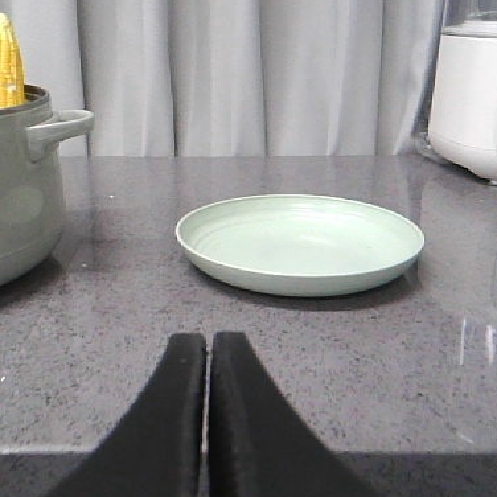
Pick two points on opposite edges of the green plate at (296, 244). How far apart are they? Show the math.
True size ~ 19.0 cm
Edges: (177, 239), (421, 250)
Size in the image = sqrt((421 - 177)**2 + (250 - 239)**2) = 244 px
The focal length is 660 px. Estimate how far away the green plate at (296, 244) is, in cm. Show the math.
Depth = focal length * true size / size in the image = 660 * 19.0 / 244 = 51.4 cm
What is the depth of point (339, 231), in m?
0.577
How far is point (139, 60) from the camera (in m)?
0.888
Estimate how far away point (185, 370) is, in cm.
10.0
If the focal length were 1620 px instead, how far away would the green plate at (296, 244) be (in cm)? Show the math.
Depth = focal length * true size / size in the image = 1620 * 19.0 / 244 = 126.1 cm
